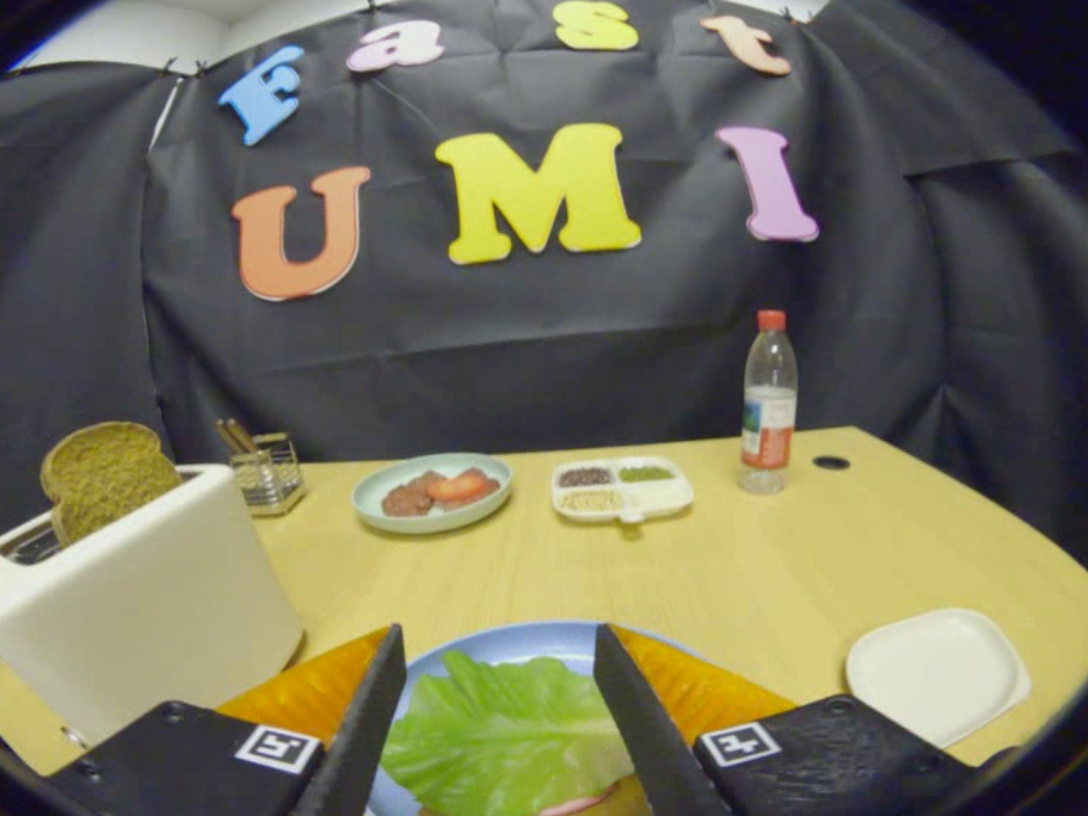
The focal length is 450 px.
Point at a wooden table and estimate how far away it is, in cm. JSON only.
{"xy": [723, 566], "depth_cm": 35.9}
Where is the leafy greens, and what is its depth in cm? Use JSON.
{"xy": [499, 742], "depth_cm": 18.8}
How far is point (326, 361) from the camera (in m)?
0.82
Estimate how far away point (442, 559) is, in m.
0.43
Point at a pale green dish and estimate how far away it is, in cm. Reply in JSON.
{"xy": [431, 490], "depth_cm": 56.8}
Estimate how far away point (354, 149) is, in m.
0.71
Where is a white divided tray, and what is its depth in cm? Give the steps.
Position in the image: (621, 488)
Endpoints: (550, 494), (691, 486)
Span in pixels = sqrt((691 - 550)^2 + (494 - 486)^2) = 141 px
Real span: about 17.1 cm
Distance = focal length * real span / span in pixels = 450 * 17.1 / 141 = 54.6 cm
